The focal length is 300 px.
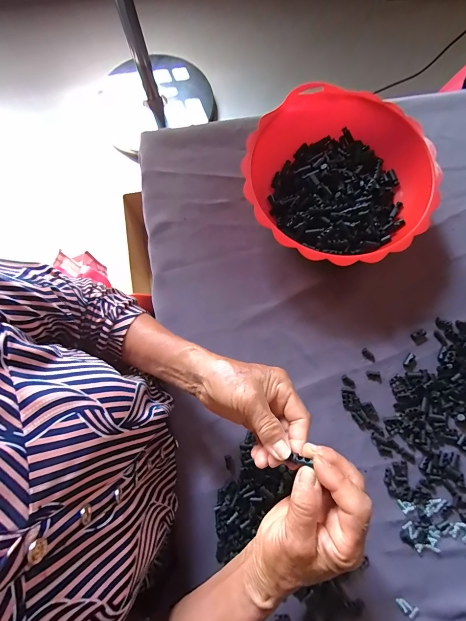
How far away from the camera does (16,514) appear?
0.545ft

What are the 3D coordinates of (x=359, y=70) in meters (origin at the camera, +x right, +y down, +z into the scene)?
(0.627, -1.191, 1.480)

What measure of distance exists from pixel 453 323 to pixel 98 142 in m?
1.594

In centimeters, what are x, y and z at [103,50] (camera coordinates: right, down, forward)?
(-68.8, -138.0, 158.2)

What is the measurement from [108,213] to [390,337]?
1846mm

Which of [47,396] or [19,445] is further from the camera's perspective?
[47,396]

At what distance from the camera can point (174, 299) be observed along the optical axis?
41.5 centimetres

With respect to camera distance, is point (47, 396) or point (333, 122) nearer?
point (47, 396)

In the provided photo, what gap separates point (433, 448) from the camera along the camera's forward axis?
378 mm

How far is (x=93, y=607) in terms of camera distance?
201 millimetres

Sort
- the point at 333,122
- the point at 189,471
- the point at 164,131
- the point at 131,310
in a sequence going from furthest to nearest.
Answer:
the point at 164,131 > the point at 333,122 > the point at 189,471 > the point at 131,310

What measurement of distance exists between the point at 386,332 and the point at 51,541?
40.8 centimetres

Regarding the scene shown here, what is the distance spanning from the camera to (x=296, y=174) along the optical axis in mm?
418

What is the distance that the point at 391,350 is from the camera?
40.5 cm

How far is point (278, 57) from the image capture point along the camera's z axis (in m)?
1.460

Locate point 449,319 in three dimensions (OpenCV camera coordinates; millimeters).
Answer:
(297, 12, 410)

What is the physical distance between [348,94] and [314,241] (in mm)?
204

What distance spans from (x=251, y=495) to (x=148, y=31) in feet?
5.938

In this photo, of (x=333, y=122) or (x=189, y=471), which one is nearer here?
(x=189, y=471)

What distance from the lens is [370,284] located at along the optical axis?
41.7 centimetres

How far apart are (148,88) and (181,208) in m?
0.857

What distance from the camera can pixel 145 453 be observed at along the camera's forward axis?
0.305 meters

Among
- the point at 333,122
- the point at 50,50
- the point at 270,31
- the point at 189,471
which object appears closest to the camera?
the point at 189,471
